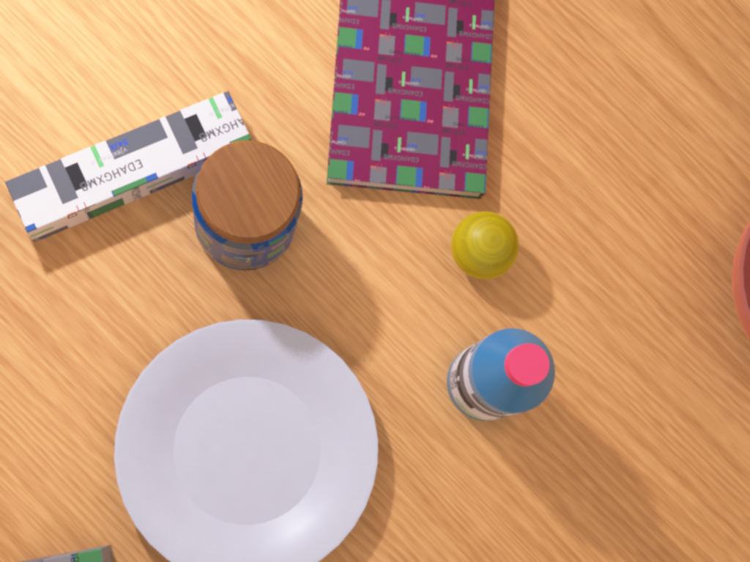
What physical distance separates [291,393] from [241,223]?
16.3 cm

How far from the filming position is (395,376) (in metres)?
0.969

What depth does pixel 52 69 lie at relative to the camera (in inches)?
38.48

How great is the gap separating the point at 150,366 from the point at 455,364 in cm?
24.6

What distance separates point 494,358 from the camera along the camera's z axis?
86.1cm

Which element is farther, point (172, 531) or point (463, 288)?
point (463, 288)

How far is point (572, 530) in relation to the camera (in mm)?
965

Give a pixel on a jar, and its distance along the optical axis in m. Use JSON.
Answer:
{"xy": [246, 205], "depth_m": 0.867}

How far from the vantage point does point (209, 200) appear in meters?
0.864

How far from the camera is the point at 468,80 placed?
3.291 feet

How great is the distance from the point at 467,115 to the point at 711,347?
0.292 metres

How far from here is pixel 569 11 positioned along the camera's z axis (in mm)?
1049

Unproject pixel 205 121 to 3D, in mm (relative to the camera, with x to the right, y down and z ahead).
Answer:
(-138, -131, 948)

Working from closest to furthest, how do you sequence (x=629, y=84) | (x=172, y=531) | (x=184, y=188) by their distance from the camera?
(x=172, y=531), (x=184, y=188), (x=629, y=84)

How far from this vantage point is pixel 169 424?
931 mm

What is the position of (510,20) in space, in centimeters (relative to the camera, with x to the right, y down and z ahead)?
(12.2, -23.4, 104.0)

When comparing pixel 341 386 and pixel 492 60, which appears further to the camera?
pixel 492 60

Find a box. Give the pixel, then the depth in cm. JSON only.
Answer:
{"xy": [124, 167], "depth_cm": 93.3}

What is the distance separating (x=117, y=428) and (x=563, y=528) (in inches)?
14.70
